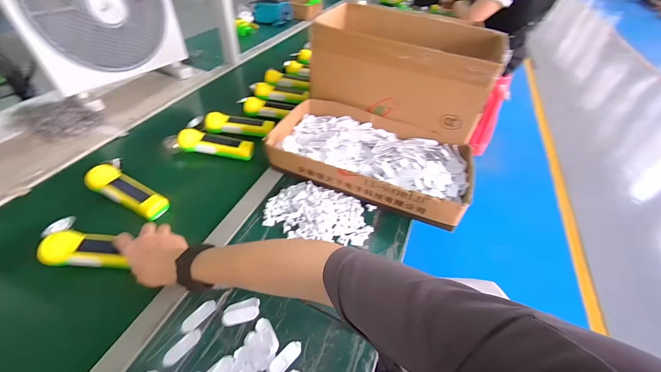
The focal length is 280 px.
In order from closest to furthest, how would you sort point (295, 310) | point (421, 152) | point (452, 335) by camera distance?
1. point (452, 335)
2. point (295, 310)
3. point (421, 152)

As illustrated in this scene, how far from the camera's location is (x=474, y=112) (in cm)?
59.5

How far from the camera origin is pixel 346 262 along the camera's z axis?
275 millimetres

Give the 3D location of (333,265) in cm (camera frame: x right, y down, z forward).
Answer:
(0.3, 7.9, 27.8)

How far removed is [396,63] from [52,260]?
0.69m

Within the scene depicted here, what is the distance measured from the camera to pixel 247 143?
2.186ft

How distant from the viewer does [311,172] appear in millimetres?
589

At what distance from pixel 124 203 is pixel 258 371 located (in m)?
0.39

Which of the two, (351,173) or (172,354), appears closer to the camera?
(172,354)

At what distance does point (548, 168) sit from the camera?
2.37m

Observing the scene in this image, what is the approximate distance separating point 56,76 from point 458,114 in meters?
0.97

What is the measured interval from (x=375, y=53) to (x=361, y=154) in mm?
216

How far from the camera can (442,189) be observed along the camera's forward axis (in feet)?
1.83

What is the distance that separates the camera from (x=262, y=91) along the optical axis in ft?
2.81

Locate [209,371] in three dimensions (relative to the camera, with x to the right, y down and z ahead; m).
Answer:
(-0.156, 0.241, 0.366)

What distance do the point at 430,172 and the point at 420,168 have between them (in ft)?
0.07

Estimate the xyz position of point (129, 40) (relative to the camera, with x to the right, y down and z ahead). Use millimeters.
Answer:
(-576, -418, 811)

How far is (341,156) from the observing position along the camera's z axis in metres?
0.64

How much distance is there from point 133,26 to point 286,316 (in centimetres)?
89.8

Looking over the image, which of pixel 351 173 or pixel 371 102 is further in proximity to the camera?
pixel 371 102

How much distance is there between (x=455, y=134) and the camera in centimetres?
64.2

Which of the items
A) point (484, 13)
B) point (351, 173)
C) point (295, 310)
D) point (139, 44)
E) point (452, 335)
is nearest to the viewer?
point (452, 335)

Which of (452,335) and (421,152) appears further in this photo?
(421,152)
